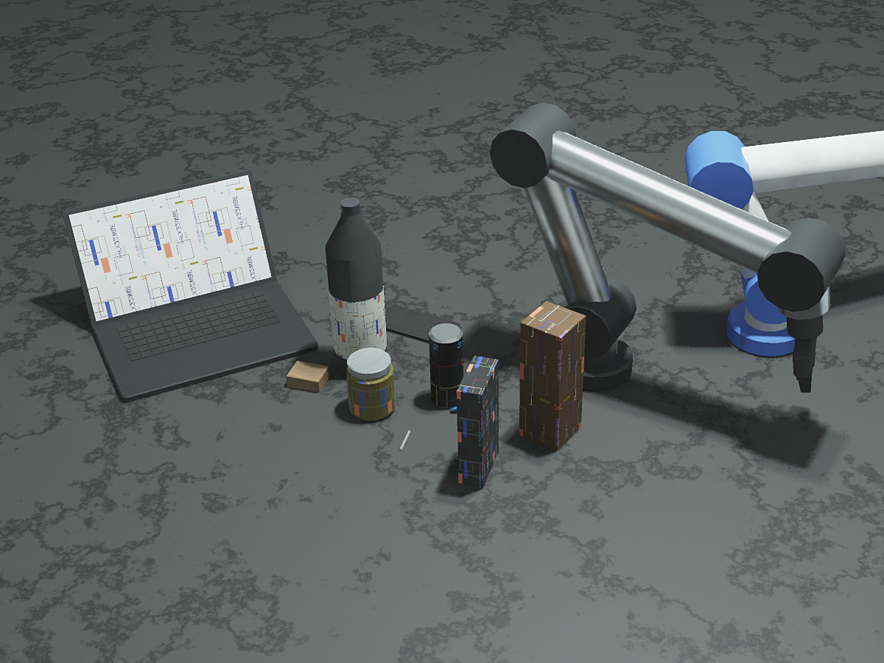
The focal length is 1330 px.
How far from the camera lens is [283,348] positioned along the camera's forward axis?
2.25 meters

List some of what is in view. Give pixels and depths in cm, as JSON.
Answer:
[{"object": "phone", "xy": [412, 323], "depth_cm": 231.2}, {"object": "block", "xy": [308, 376], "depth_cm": 216.5}]

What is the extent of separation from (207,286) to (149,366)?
225mm

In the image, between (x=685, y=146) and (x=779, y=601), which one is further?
(x=685, y=146)

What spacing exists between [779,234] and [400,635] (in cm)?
76.6

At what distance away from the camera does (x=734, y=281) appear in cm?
241.1

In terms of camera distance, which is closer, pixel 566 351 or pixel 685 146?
pixel 566 351

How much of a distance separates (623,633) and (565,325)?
45.4cm

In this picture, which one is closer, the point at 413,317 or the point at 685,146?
the point at 413,317

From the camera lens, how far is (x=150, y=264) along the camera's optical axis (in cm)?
234.2

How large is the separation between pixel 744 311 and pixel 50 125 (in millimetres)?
1652

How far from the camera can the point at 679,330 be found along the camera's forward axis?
7.508 feet

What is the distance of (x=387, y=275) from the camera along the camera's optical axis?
245.8 cm

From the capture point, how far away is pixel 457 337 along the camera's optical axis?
2.06 meters

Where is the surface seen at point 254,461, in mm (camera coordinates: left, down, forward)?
(287, 199, 2028)

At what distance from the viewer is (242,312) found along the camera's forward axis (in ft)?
7.69

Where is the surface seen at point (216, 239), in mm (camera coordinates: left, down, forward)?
(404, -164, 2380)

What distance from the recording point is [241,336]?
2285 millimetres
